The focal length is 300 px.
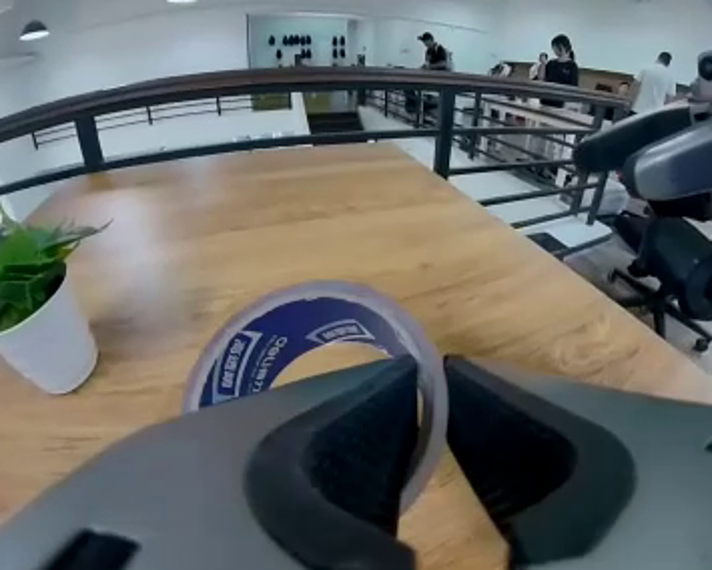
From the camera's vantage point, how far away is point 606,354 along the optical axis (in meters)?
0.263

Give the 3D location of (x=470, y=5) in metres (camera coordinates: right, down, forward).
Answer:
(2.072, -5.588, 4.118)

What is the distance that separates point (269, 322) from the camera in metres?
0.139

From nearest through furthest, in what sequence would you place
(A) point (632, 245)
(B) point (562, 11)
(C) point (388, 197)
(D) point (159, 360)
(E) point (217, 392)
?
(E) point (217, 392), (D) point (159, 360), (C) point (388, 197), (A) point (632, 245), (B) point (562, 11)

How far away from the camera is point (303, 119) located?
14.647ft

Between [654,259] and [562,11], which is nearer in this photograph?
[654,259]

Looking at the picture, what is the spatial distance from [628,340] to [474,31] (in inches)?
276.17

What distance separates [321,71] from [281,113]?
4960 mm

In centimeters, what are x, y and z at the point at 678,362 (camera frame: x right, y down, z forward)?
(34.6, 11.4, 22.8)

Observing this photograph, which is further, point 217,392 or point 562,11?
point 562,11

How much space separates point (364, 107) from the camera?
505.4 centimetres

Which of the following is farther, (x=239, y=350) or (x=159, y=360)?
(x=159, y=360)

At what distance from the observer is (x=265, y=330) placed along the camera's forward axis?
140 mm

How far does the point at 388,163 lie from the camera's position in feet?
2.438

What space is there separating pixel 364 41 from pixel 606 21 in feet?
14.781

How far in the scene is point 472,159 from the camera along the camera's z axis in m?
2.862

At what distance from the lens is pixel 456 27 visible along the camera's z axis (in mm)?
4422

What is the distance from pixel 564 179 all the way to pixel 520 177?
0.784 m

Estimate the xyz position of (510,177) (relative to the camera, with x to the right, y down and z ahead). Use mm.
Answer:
(1615, -1097, 2763)

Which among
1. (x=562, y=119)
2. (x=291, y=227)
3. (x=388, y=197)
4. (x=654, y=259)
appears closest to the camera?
(x=291, y=227)

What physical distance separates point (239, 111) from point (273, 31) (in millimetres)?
1694

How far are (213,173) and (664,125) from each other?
83.4 centimetres

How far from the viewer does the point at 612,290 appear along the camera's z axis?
136.6 centimetres
